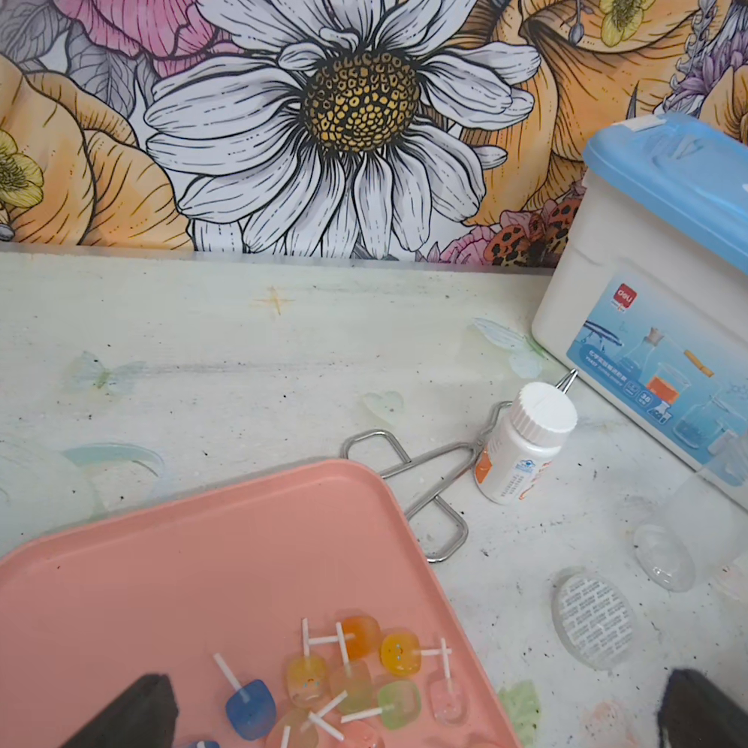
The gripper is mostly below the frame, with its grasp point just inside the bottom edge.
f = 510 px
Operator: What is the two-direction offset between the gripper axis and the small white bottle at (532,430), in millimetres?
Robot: right by 70 mm, then down by 67 mm
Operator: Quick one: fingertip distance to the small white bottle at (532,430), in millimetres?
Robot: 246 mm
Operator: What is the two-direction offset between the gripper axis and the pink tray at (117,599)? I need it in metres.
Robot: left by 0.161 m, then down by 0.111 m
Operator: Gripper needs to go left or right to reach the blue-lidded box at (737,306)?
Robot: right
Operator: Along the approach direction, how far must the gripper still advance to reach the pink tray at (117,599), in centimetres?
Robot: 13.4 cm
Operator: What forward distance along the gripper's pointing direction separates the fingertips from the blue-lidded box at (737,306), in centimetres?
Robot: 30.7 cm
